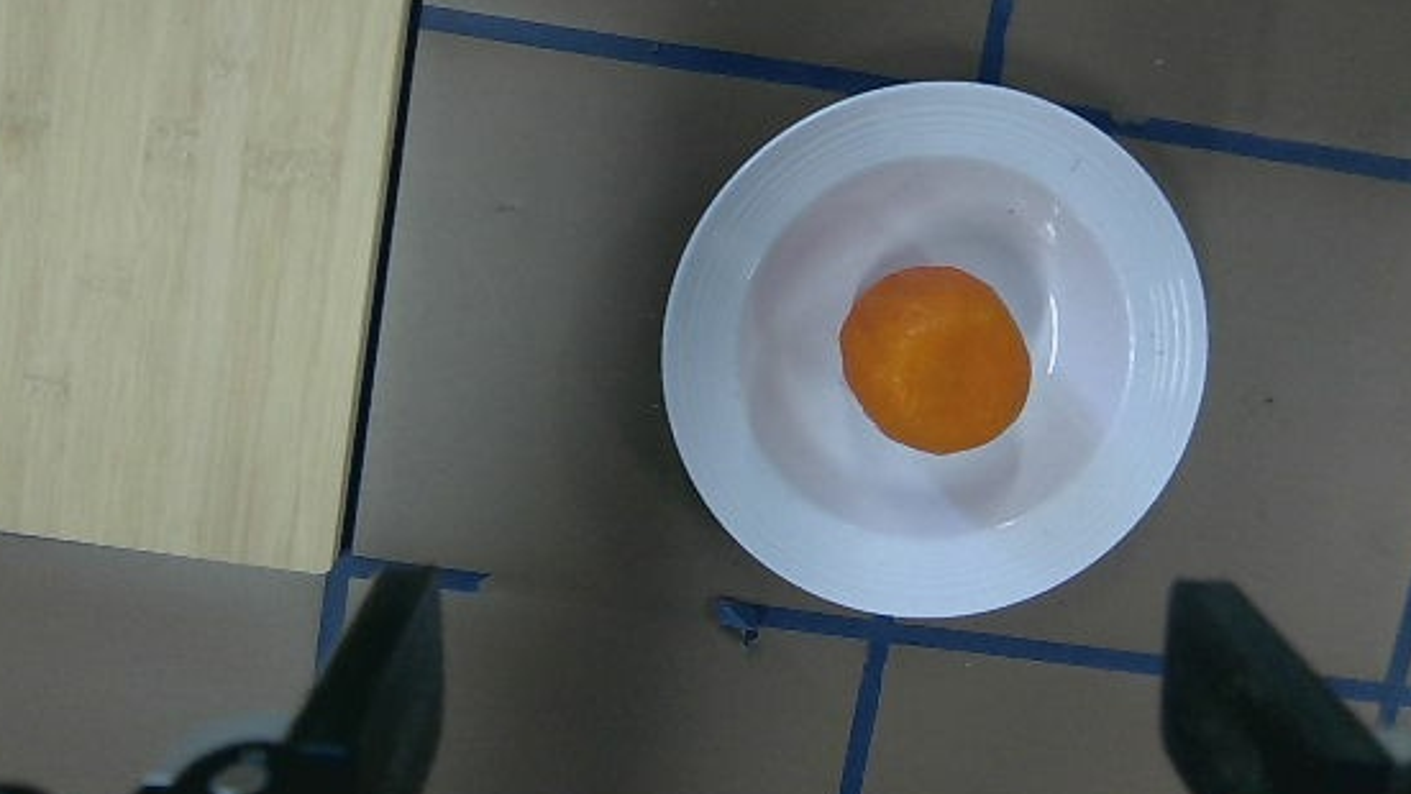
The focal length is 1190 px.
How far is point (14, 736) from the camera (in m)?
0.518
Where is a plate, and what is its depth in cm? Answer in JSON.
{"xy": [992, 180], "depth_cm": 48.2}
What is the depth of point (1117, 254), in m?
0.482
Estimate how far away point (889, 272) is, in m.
0.506
